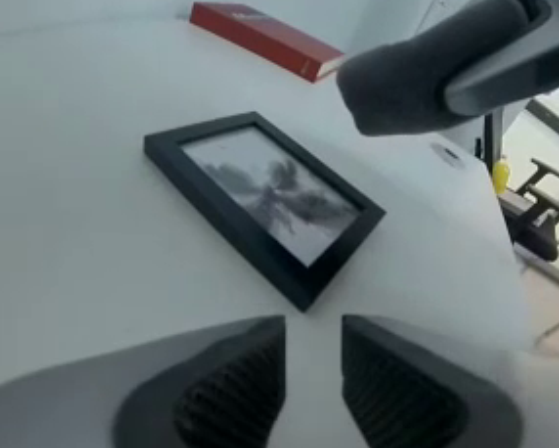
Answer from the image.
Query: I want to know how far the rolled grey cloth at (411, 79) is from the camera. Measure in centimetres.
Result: Approximately 14.2 centimetres
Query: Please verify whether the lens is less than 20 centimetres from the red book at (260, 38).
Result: No
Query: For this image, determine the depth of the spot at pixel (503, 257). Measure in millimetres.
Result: Approximately 266 millimetres
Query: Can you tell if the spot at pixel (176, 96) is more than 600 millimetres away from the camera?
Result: No
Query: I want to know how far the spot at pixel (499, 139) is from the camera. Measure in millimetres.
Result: Approximately 1142 millimetres
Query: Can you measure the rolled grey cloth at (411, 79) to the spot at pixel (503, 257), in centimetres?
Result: Approximately 23.8 centimetres
